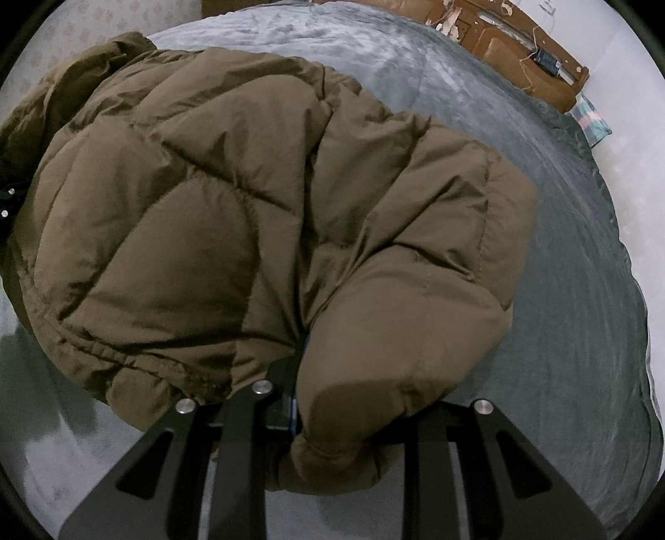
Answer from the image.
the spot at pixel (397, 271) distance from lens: 93 mm
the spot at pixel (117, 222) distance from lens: 105 mm
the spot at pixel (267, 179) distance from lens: 118 mm
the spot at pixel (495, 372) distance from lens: 189 mm
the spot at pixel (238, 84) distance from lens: 130 mm
